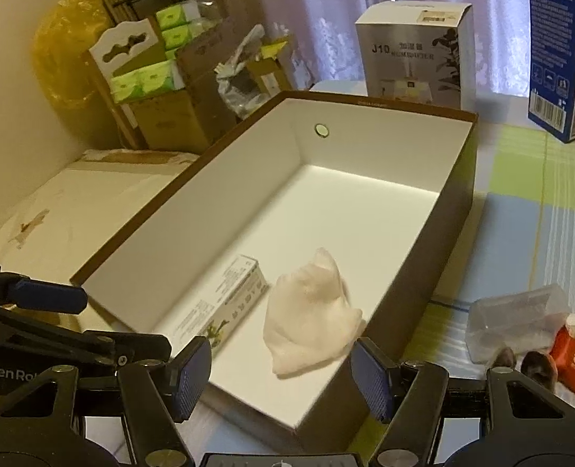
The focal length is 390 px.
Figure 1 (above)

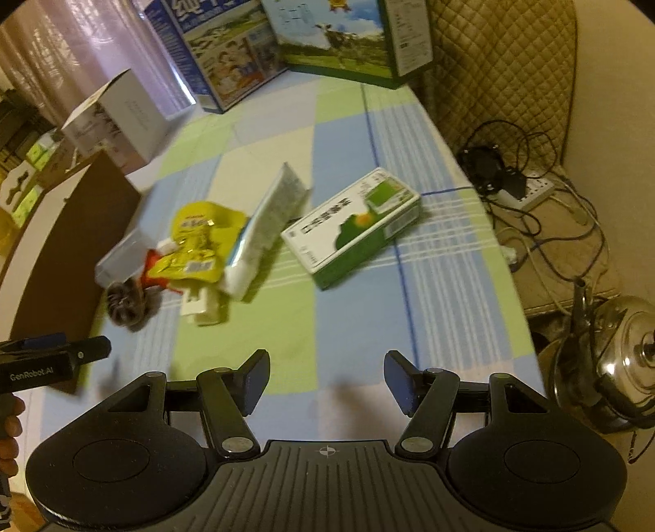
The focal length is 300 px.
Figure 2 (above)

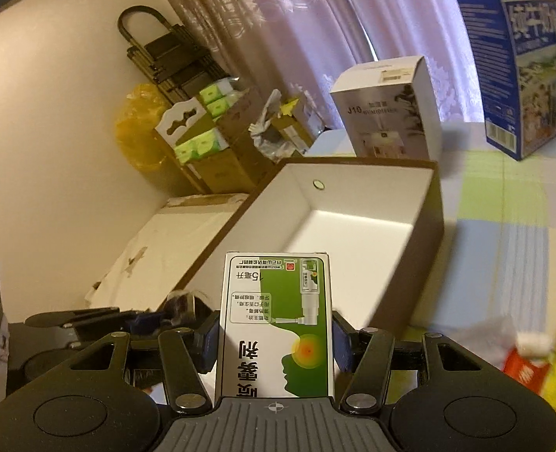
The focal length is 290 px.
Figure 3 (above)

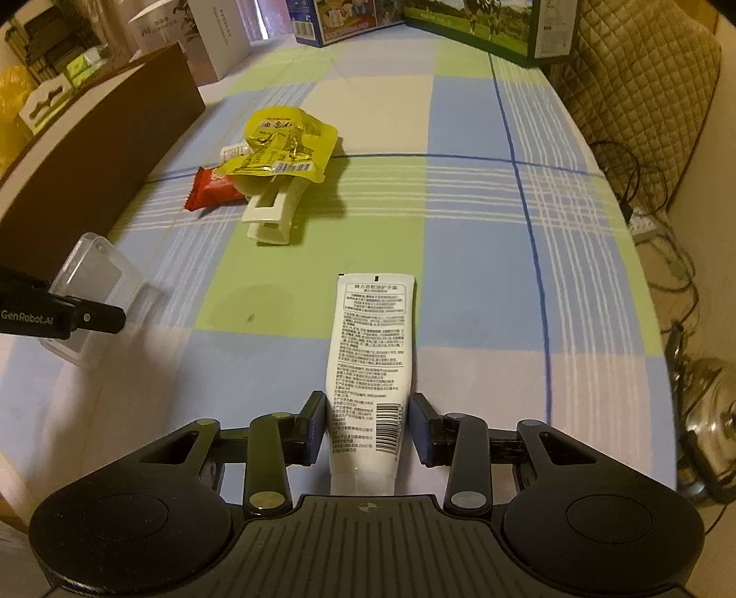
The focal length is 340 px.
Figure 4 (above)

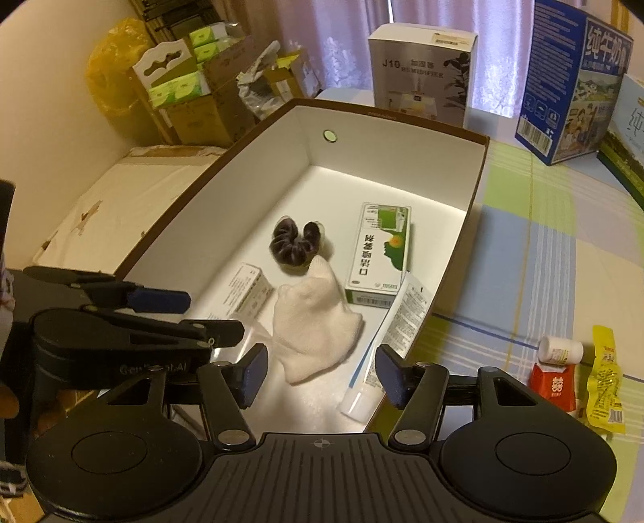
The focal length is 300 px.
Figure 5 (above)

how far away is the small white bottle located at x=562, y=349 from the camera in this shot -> Somewhere near 8.4 in.
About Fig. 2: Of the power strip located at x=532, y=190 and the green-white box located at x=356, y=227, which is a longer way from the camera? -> I'd go with the power strip.
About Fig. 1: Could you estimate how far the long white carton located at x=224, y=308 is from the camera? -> Around 13.9 in.
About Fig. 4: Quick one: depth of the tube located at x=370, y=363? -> Roughly 6.1 in.
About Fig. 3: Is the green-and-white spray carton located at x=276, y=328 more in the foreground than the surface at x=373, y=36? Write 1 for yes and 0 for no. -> 1
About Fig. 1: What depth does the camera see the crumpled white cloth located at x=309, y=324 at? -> 12.7 in or so.
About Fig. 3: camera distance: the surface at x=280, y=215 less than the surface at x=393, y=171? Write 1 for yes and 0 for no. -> 0
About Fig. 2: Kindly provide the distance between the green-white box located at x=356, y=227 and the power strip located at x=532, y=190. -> Straight line: 23.0 in.
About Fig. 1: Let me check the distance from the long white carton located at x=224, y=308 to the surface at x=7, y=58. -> I'd say 58.3 in.
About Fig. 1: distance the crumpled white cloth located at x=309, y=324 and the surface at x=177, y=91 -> Roughly 38.5 in.
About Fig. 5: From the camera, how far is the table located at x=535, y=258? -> That's 11.4 in.
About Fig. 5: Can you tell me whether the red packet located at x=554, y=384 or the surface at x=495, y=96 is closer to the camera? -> The nearer one is the red packet located at x=554, y=384.
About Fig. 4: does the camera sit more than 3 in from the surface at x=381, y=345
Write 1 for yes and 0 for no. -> 1
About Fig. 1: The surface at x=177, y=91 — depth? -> It's about 42.9 in away.
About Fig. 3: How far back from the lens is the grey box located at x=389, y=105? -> Maybe 14.4 in.
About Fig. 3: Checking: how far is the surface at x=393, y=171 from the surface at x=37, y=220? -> I'd say 62.8 in.
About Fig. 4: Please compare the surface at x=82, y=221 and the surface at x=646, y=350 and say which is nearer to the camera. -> The surface at x=646, y=350.
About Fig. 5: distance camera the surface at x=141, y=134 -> Around 45.6 in.
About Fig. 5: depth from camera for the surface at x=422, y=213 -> Maybe 13.6 in.
